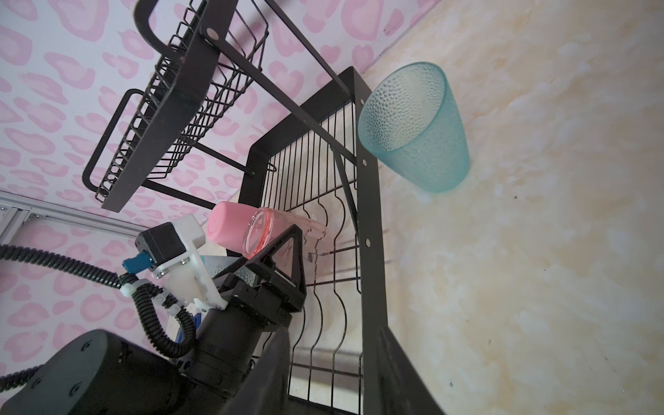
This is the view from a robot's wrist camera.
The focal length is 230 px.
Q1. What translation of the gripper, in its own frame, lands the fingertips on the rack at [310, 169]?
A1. 3.4 cm left, 4.9 cm down, 36.7 cm forward

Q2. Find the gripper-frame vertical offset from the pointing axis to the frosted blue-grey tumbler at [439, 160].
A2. 3.3 cm up

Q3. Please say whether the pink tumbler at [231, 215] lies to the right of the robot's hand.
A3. No

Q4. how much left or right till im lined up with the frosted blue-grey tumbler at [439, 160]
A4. 9.7 cm right

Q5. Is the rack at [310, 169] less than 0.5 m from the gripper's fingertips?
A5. Yes

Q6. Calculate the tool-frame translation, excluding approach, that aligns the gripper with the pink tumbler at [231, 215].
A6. 14.2 cm left, 7.4 cm down

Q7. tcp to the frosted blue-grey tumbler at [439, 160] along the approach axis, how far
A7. 13.3 cm

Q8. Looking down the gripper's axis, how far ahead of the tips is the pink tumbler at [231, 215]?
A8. 24.2 cm

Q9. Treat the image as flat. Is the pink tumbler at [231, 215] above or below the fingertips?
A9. Above

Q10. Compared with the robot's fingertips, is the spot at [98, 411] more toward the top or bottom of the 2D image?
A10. Bottom

